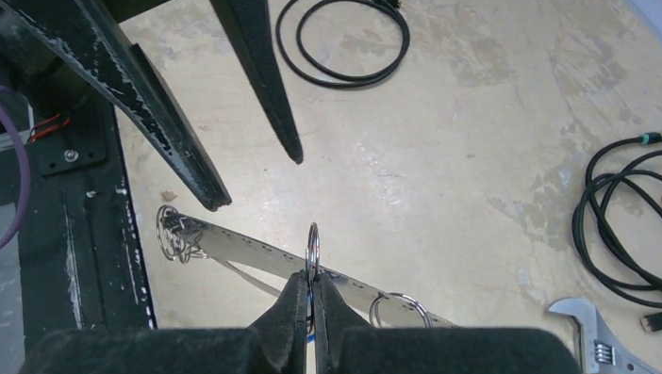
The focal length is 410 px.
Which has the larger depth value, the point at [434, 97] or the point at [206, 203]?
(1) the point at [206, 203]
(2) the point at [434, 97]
2

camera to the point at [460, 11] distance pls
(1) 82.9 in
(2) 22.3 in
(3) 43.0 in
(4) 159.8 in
2

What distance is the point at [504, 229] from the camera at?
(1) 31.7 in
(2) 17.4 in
2

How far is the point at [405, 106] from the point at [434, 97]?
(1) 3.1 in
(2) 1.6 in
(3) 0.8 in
2

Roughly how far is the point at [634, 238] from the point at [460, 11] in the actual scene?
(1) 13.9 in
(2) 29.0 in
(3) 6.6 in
1

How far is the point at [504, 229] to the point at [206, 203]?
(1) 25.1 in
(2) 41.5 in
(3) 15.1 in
3

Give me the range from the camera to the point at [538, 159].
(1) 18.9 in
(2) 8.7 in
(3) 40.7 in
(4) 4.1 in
1

